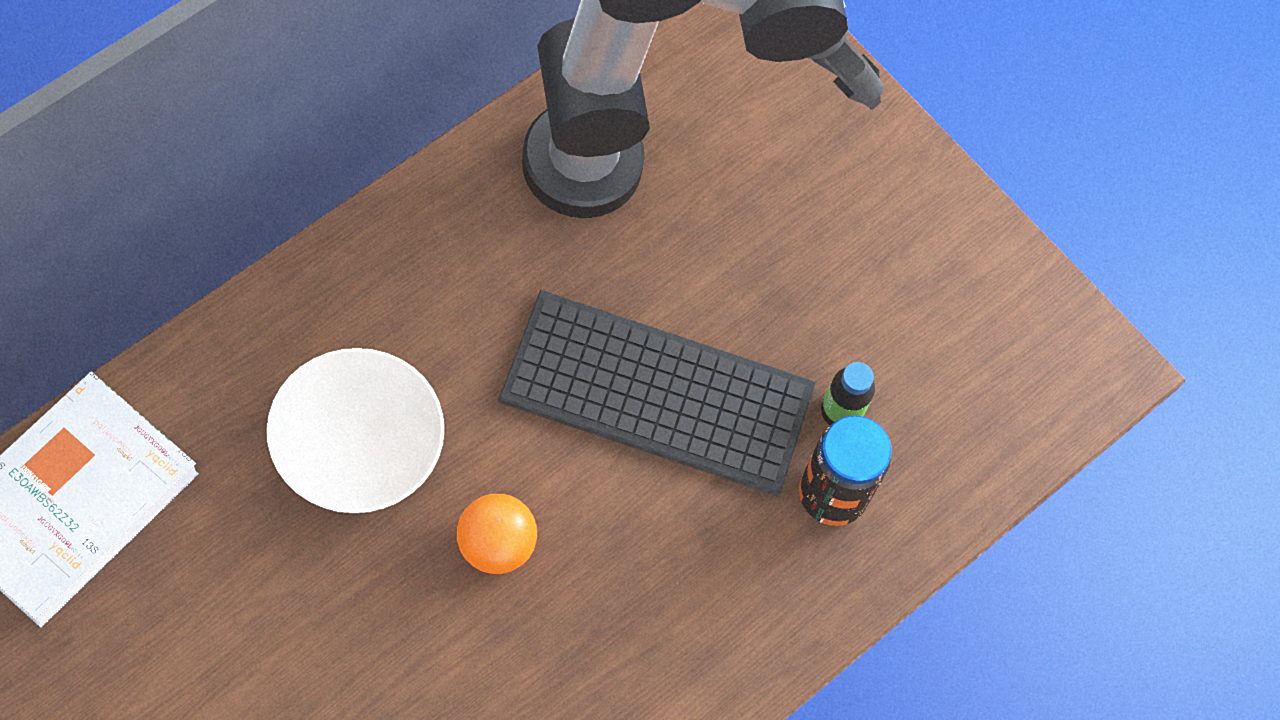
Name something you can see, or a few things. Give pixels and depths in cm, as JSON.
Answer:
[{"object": "bottle", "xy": [848, 393], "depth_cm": 215.6}, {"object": "book", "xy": [80, 494], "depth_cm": 209.1}]

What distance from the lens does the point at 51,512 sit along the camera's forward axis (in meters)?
2.082

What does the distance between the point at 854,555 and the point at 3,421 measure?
1013 millimetres

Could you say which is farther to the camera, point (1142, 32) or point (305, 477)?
point (1142, 32)

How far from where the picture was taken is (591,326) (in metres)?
2.228

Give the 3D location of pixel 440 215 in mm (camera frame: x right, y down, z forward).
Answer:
(-210, -152, 2277)

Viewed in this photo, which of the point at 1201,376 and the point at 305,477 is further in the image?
the point at 1201,376

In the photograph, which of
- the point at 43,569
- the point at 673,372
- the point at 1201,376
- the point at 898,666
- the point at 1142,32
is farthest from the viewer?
the point at 1142,32

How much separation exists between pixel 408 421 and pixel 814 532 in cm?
42.3

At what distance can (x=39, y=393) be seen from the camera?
250.5cm

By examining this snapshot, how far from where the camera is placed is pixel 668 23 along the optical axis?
2.395 meters

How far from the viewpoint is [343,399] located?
2.176 metres

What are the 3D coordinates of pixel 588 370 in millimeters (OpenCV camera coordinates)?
(-53, 11, 2206)

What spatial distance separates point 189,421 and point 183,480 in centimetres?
6.9

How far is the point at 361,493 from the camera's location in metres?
2.141

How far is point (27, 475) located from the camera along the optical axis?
6.870 feet

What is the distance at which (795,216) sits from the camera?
2316mm

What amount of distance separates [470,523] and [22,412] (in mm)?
710
